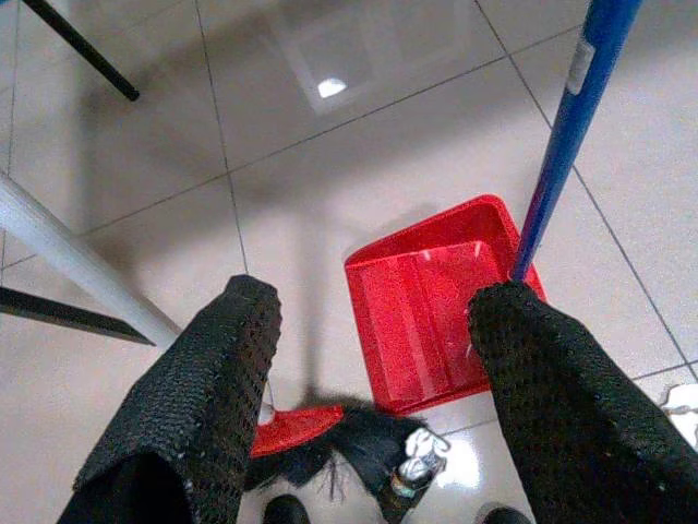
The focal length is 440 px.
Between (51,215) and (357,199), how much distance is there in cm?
54.9

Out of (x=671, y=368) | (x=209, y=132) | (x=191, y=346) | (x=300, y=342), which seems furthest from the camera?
(x=209, y=132)

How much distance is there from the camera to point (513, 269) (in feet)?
1.681

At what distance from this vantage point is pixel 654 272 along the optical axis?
0.598 meters

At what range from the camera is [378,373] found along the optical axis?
64.7 cm

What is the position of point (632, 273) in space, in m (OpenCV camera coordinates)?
(0.392, 0.021, 0.605)

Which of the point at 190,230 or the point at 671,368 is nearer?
the point at 671,368

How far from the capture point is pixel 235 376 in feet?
0.236

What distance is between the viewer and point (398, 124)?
0.784m

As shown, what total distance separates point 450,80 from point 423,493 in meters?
0.664

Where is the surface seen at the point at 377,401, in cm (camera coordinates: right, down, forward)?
(4.2, 20.6, 63.5)

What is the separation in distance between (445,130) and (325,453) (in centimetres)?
55.0

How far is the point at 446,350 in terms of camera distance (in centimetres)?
62.9

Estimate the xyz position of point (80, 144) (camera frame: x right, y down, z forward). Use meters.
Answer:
(-0.616, -0.260, 1.002)

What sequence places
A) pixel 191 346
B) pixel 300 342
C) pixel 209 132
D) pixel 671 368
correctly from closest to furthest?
1. pixel 191 346
2. pixel 671 368
3. pixel 300 342
4. pixel 209 132

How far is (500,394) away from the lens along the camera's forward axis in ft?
0.303

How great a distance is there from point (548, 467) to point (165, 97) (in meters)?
1.070

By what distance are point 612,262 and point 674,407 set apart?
0.644 feet

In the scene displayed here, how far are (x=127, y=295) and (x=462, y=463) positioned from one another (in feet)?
1.617

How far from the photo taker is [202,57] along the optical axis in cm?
97.4

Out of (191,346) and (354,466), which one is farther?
(354,466)

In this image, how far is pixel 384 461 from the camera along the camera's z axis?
0.600 metres
